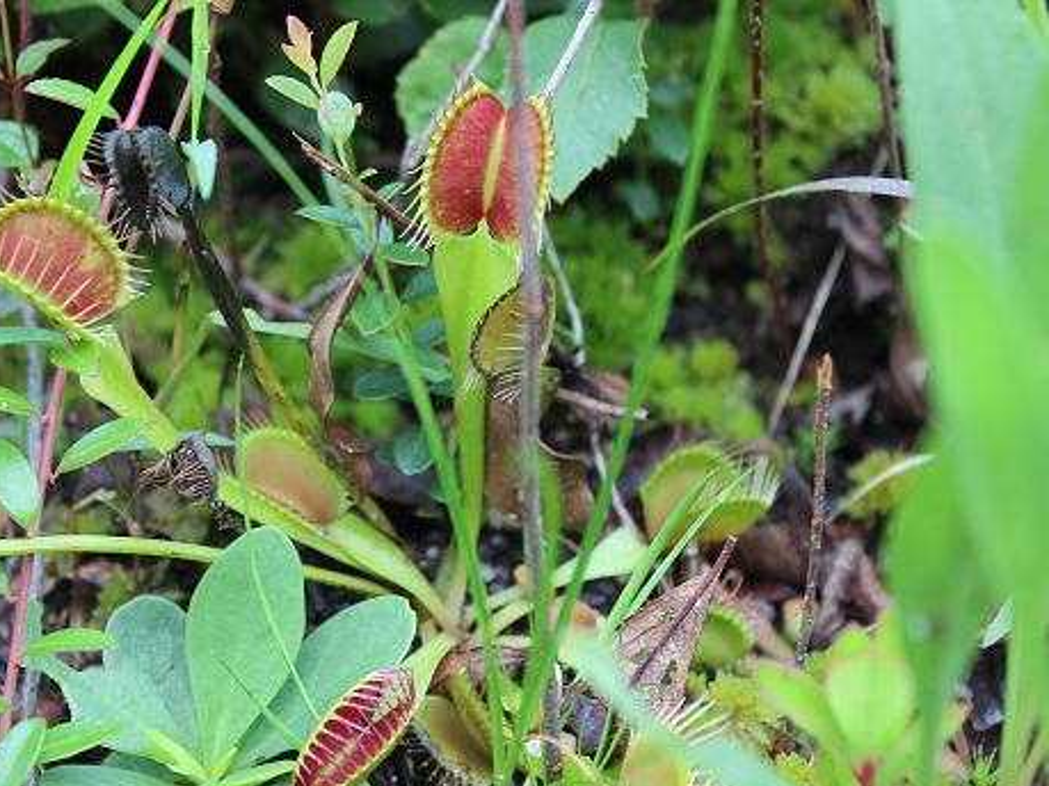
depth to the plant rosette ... 0.304 m
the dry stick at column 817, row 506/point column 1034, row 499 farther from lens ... the dry stick at column 817, row 506
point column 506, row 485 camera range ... 0.348 m
